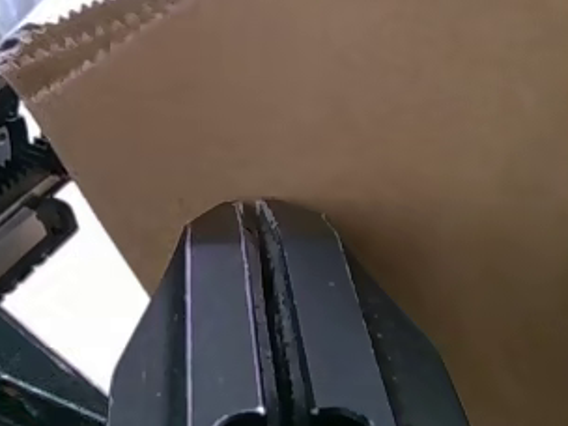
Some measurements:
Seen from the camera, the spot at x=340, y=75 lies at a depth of 91 mm.
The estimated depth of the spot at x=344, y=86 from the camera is 91 mm.
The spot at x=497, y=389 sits 100 mm from the camera.
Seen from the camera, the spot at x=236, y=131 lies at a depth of 97 mm.
